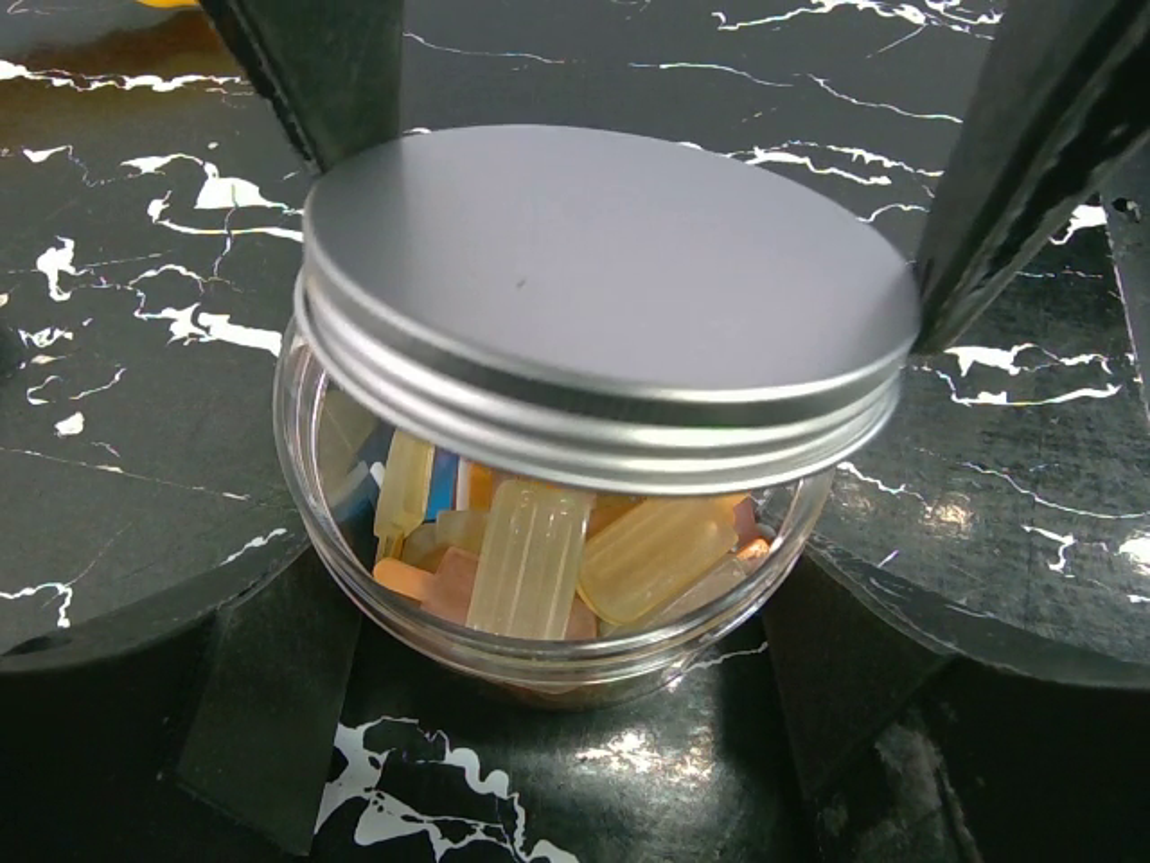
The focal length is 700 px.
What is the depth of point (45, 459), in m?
0.161
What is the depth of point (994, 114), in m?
0.075
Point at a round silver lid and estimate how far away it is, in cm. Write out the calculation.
Location: (581, 306)
Endpoints: (304, 260), (903, 360)
Apparent size = sqrt((903 - 304)**2 + (360 - 260)**2) = 607 px
Real size ~ 6.8 cm
Distance from the camera = focal length * real size / apparent size = 700 * 6.8 / 607 = 7.8 cm
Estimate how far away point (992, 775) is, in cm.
6.2
